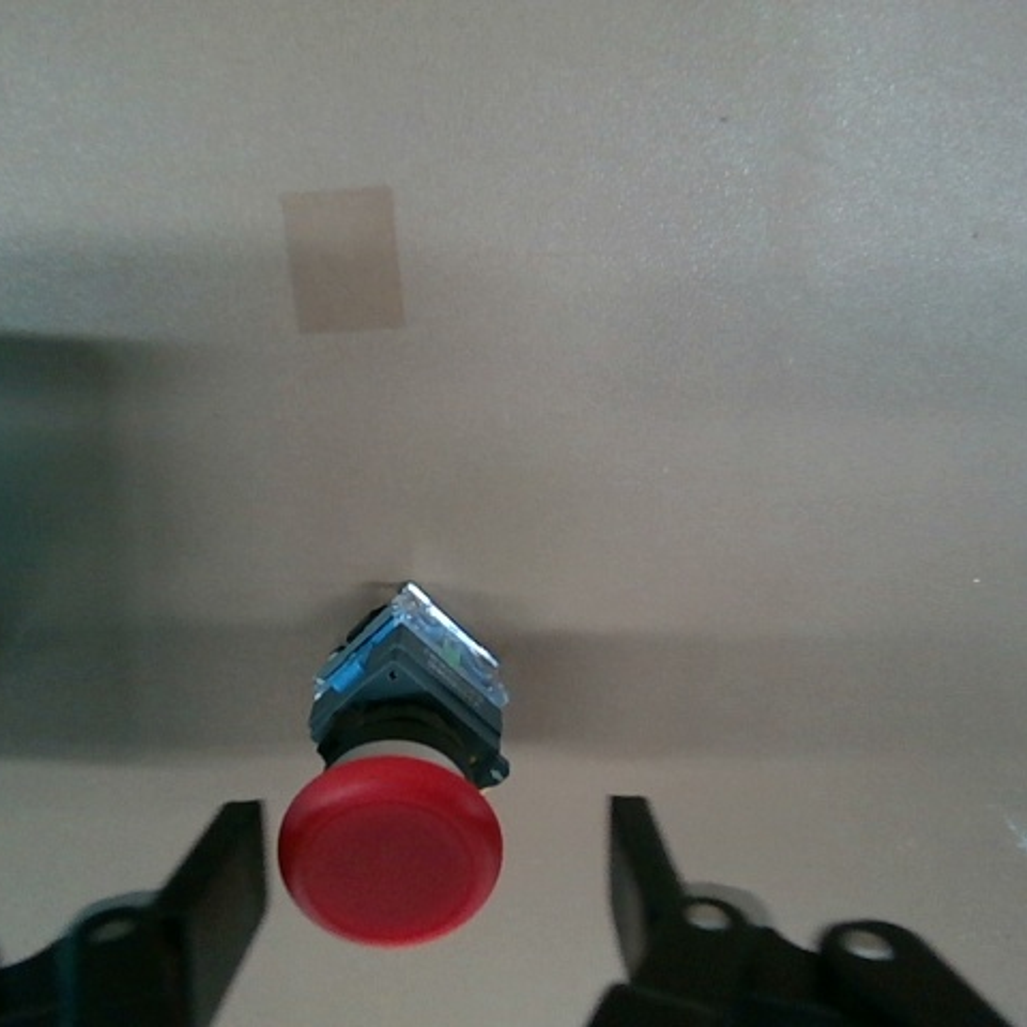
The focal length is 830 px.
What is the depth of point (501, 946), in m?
0.243
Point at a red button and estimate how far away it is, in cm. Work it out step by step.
Pixel: (390, 844)
Opposite edges: (279, 850), (501, 850)
Apparent size = 501 − 279 = 222 px
Actual size ≈ 3.7 cm
Depth = focal length × actual size ÷ apparent size = 830 × 3.7 ÷ 222 = 13.8 cm
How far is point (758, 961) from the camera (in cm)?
10.6
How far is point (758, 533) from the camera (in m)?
0.205
